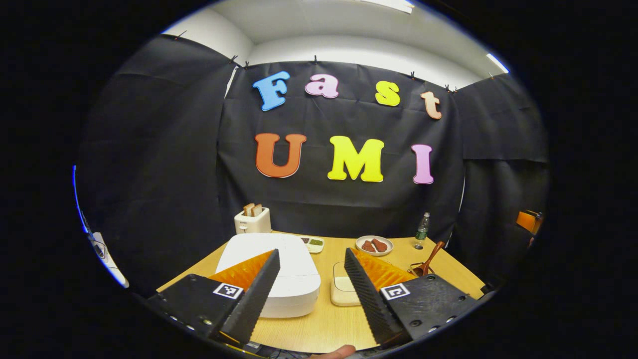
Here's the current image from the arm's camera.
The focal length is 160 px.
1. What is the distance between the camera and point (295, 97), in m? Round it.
0.83
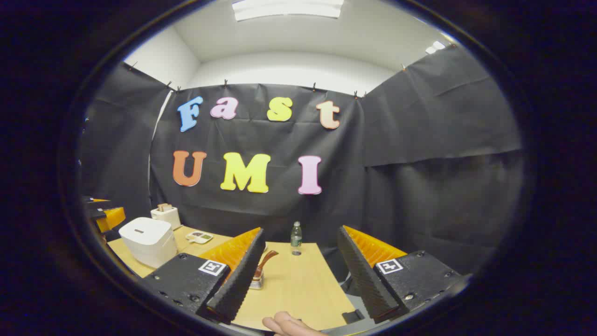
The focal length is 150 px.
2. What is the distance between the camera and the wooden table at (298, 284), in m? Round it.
0.46
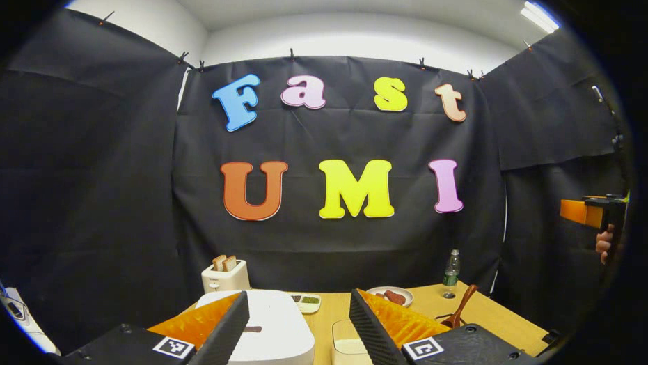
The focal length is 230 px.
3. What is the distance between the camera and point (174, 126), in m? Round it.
0.87
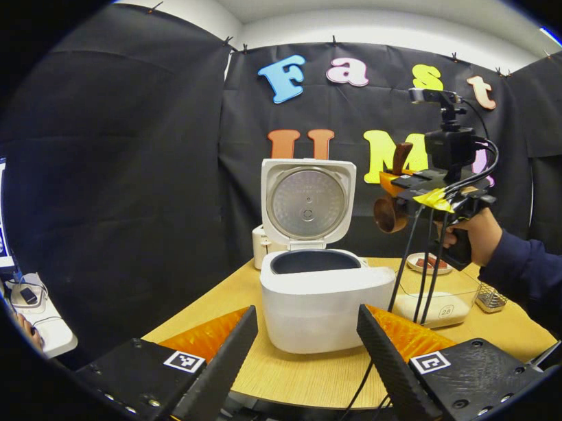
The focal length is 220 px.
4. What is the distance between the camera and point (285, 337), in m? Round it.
0.28
